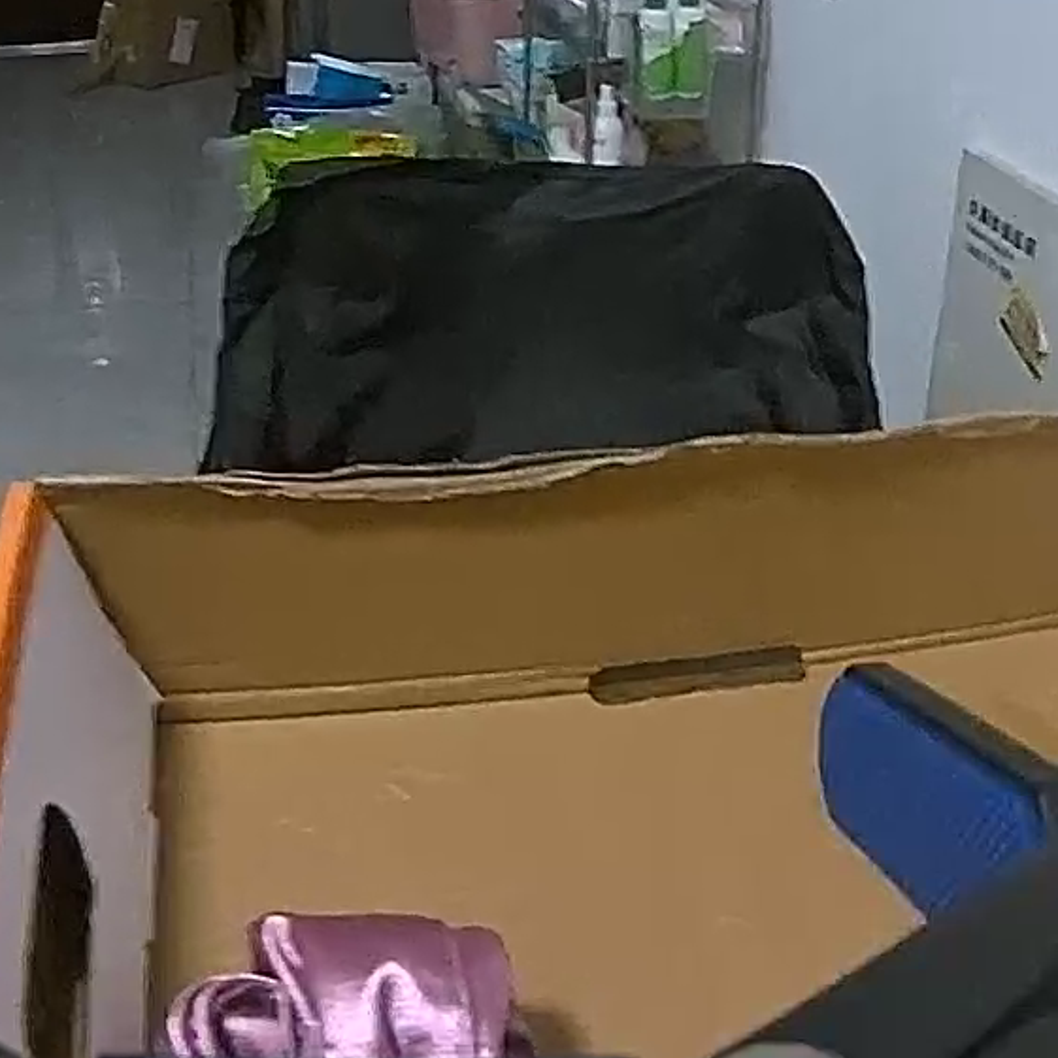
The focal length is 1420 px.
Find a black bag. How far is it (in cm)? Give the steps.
Pixel: (408, 315)
Endpoints: (224, 325), (864, 288)
Size in pixels = sqrt((864 - 224)^2 + (325 - 288)^2) = 641 px
Actual size: about 48.9 cm
Distance = focal length * actual size / size in pixels = 1420 * 48.9 / 641 = 108.3 cm
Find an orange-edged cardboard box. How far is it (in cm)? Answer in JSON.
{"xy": [534, 698], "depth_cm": 34.3}
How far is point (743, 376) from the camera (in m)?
1.067
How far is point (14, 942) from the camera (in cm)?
20.3
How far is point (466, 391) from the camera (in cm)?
108.2
